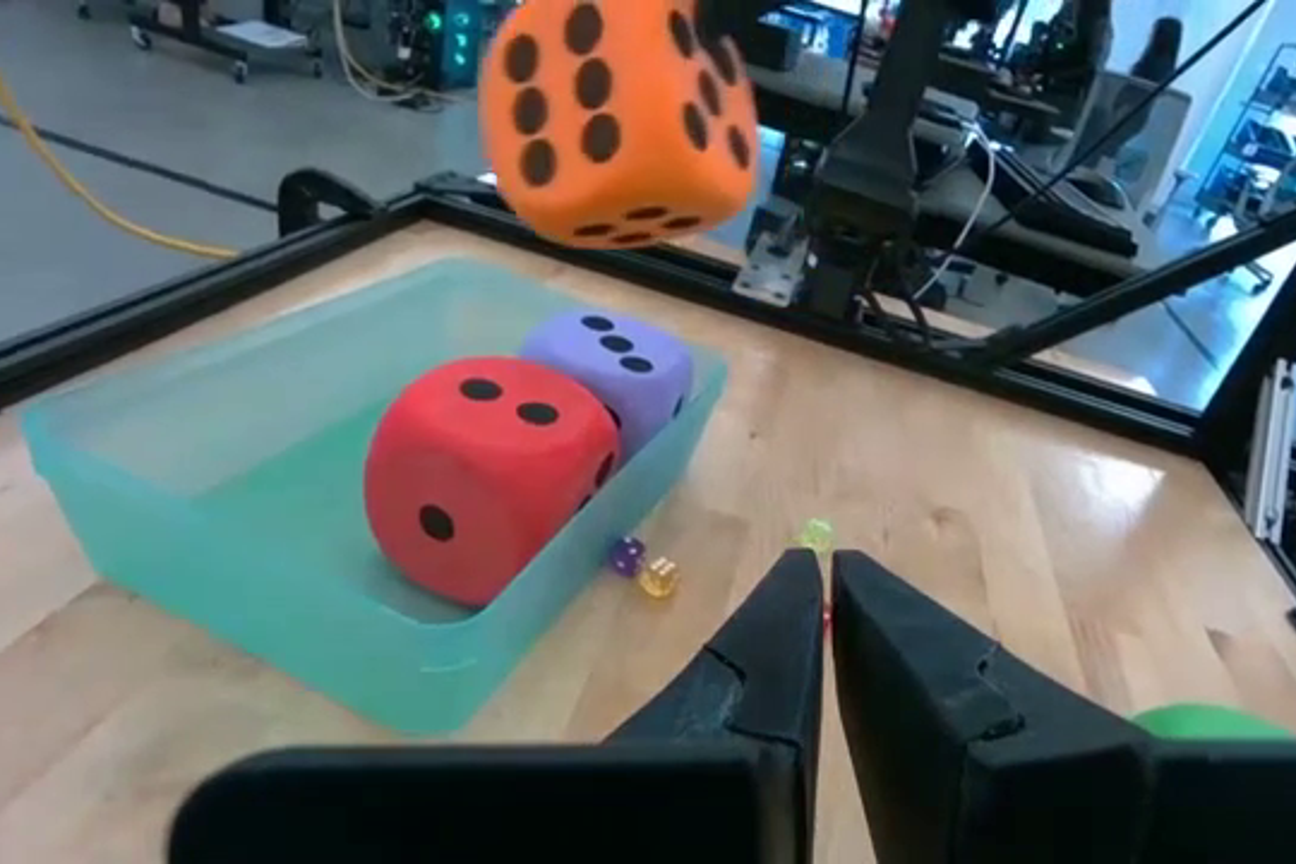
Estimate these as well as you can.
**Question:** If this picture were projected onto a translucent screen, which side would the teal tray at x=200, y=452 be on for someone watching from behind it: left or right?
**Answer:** right

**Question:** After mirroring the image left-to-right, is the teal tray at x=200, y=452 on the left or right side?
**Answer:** right

